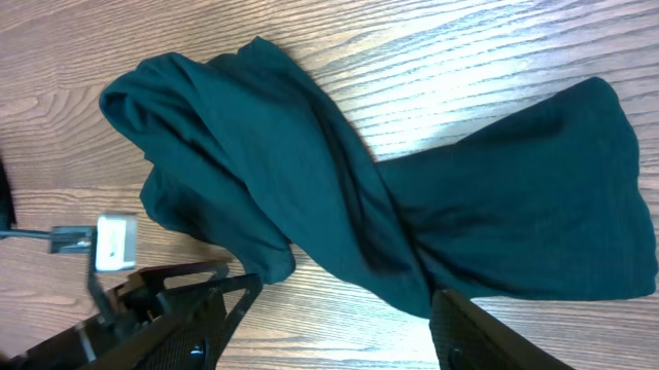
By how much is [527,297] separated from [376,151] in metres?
0.161

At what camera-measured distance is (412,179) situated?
27.5 centimetres

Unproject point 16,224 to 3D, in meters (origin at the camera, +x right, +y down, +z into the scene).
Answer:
(-0.468, 0.062, 0.500)

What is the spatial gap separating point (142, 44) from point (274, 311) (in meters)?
0.319

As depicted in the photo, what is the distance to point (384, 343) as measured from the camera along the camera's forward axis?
0.314 metres

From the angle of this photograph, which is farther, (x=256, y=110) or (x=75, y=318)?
(x=75, y=318)

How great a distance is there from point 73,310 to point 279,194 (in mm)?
443

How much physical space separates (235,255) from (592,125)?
305 mm

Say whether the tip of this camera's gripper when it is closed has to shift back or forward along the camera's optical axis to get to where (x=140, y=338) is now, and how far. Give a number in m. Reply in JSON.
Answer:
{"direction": "back", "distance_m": 0.031}

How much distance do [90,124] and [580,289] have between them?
20.56 inches

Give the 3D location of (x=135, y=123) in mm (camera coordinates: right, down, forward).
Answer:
(-167, -52, 289)

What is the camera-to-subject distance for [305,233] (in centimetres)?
26.8

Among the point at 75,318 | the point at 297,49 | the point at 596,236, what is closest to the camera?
the point at 596,236

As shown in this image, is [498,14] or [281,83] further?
[281,83]

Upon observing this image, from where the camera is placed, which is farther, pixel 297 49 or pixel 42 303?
pixel 42 303

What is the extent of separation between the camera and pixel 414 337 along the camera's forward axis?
302 millimetres

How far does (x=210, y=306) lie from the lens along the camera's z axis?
0.088 m

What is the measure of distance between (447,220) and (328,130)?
0.121m

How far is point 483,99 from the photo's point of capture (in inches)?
9.76

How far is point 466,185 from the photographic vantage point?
0.254m

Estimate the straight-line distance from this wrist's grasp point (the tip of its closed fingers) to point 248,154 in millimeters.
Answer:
186

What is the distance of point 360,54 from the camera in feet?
0.902

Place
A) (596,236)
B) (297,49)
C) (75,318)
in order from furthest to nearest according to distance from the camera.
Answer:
(75,318) → (297,49) → (596,236)

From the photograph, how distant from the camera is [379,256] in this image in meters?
0.274

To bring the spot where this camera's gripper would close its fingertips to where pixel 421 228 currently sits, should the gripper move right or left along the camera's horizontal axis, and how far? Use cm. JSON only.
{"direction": "right", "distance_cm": 7.8}

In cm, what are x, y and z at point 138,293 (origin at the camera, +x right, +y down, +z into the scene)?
(-14.7, 8.7, 26.0)

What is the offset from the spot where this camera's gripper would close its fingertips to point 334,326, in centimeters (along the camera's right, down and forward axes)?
(0.8, 10.7, 23.6)
